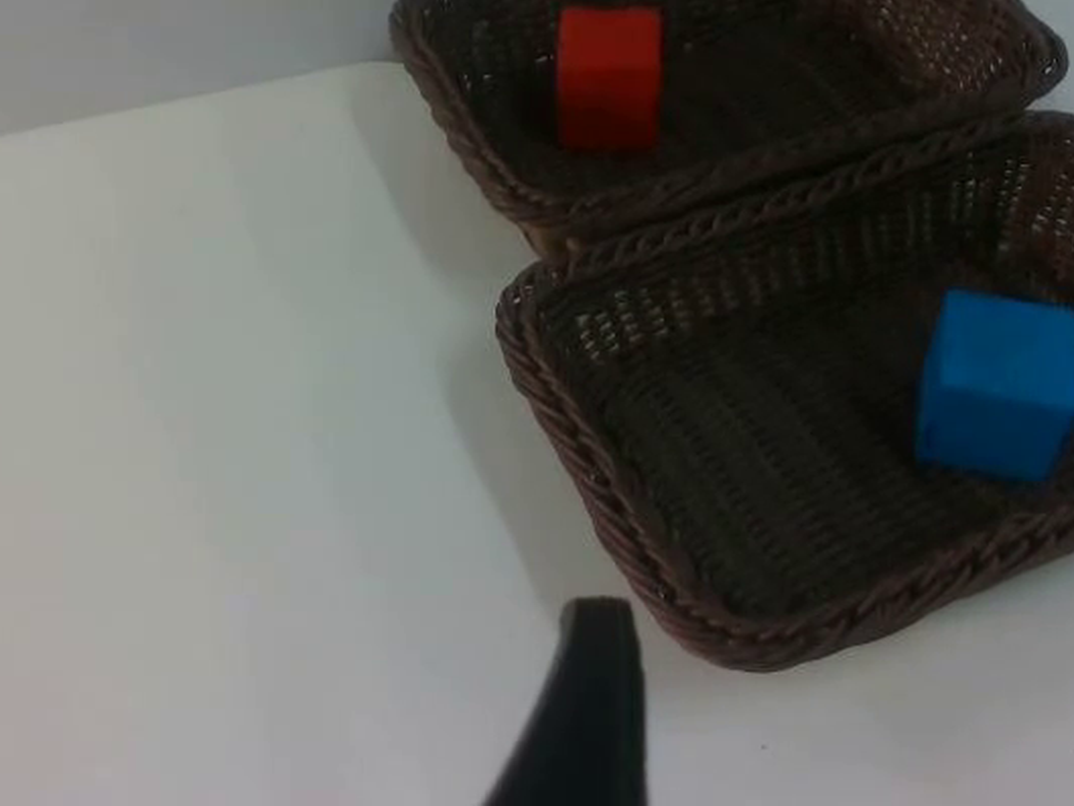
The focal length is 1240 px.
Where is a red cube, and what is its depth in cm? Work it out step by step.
Pixel: (610, 49)
Endpoints: (609, 11), (609, 149)
Span in pixels = 149 - 11 = 138 px
Actual span ≈ 6.6 cm
Distance = focal length · actual span / span in pixels = 1240 · 6.6 / 138 = 59.3 cm
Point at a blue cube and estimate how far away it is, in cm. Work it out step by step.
Pixel: (1001, 368)
Endpoints: (987, 472), (1015, 300)
Span in pixels = √((1015 - 987)² + (472 - 300)²) = 174 px
Actual span ≈ 6.9 cm
Distance = focal length · actual span / span in pixels = 1240 · 6.9 / 174 = 49.2 cm
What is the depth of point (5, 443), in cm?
53.1
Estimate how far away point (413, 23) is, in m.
0.604
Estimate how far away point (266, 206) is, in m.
0.628
